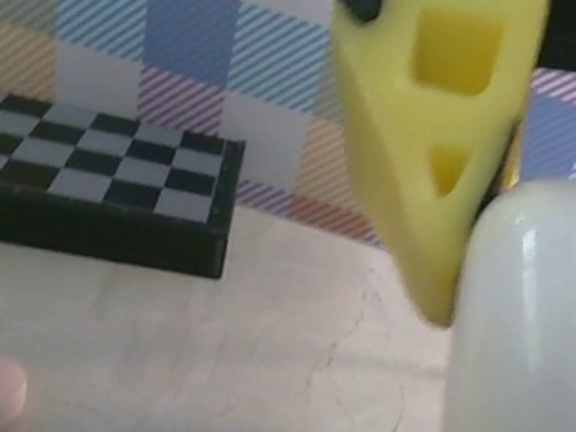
From where the picture was taken, the glossy white oval charging case @ 551,407 is about 2.3 inches away.
The estimated distance from point 147,310 to the glossy white oval charging case @ 551,407 is 19.5 inches.
The camera is separated from point 273,299 by 22.7 inches.
Relative to the camera, point 286,97 is deeper than point 213,189 by 4.0 inches.
Given point 147,310 and point 262,425, the farther one from the lens is point 147,310.
Taking depth into account, point 434,182 and point 335,160 are 26.1 inches apart.
The distance between the lens and point 335,160 is 29.2 inches.
